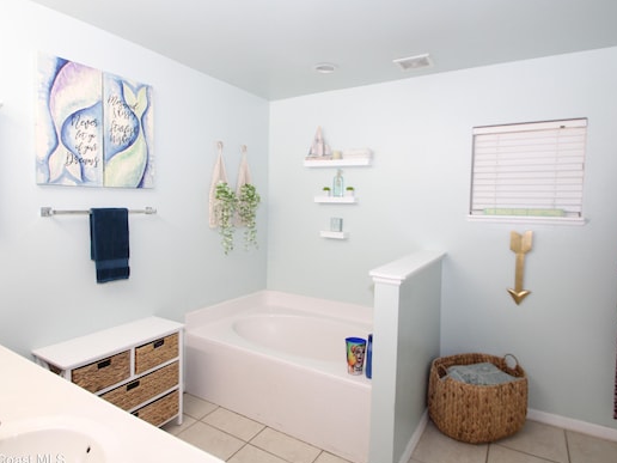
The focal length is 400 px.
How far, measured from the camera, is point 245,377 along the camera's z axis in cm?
257

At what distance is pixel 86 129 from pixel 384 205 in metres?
2.08

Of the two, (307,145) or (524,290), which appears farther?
(307,145)

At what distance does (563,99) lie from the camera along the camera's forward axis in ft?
8.31

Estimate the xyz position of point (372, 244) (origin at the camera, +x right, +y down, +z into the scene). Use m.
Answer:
(0.50, 0.10, 3.18)

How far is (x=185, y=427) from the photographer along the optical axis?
2442 mm

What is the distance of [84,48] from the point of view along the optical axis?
6.86 feet

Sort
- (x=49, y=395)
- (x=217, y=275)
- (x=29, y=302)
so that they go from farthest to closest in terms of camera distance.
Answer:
(x=217, y=275) → (x=29, y=302) → (x=49, y=395)

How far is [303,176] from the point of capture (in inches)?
135

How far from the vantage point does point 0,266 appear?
5.90 feet

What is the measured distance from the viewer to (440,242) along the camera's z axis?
2.92 m

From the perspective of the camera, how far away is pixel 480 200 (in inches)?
111

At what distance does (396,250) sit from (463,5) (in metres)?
1.69

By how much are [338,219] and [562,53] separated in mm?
1787

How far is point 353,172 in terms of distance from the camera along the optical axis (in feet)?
10.5

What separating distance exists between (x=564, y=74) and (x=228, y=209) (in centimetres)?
236

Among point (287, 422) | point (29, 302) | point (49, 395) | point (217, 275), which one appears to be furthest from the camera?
point (217, 275)

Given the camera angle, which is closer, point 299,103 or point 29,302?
point 29,302

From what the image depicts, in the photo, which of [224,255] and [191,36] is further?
[224,255]

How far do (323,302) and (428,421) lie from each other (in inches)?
46.7

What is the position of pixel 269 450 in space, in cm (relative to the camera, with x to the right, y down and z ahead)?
(-22, 124, 227)

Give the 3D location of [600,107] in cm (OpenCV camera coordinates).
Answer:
(171, -73, 245)

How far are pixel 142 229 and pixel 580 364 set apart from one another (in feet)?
9.38
